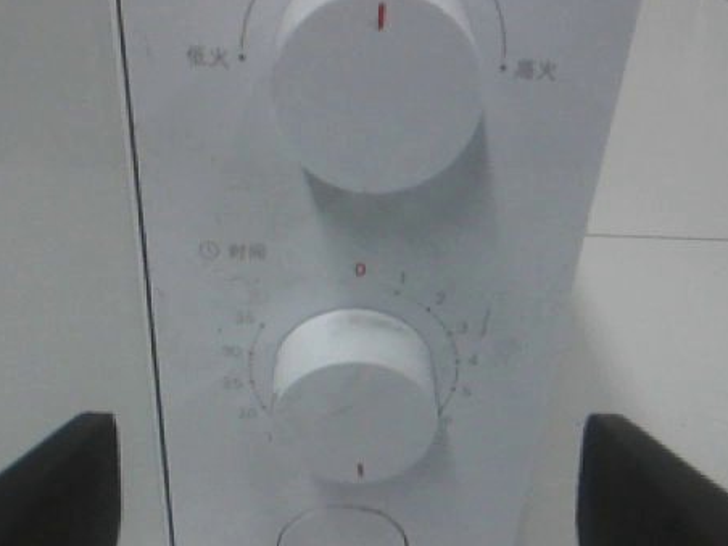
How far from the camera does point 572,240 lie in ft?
0.560

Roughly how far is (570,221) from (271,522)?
11.3 centimetres

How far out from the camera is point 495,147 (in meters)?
0.158

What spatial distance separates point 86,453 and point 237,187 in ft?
0.238

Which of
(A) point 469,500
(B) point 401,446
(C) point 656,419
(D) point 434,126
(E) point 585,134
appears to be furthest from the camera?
(C) point 656,419

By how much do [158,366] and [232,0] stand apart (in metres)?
0.087

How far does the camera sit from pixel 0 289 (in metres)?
0.176

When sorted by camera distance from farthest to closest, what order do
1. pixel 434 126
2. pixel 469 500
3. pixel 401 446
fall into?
pixel 469 500, pixel 401 446, pixel 434 126

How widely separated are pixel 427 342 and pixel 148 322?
63 millimetres

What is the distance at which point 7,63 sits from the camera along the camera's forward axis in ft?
0.487

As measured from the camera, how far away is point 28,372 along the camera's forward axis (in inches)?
7.42

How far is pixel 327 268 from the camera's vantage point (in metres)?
0.172

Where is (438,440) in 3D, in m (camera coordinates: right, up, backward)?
(0.019, -0.042, -0.201)

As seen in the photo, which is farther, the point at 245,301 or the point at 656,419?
the point at 656,419

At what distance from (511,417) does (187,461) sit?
0.082 metres

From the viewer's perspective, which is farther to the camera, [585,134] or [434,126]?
[585,134]

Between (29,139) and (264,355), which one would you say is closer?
(29,139)

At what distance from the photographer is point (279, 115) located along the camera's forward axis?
0.136 m

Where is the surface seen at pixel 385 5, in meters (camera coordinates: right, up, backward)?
(0.003, 0.042, -0.127)

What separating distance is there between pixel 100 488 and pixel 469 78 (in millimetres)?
85

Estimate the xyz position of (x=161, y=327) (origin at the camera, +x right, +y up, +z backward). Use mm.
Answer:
(-45, -12, -181)

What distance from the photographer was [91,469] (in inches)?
4.08

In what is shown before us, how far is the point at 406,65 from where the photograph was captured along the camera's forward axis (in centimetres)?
13.2
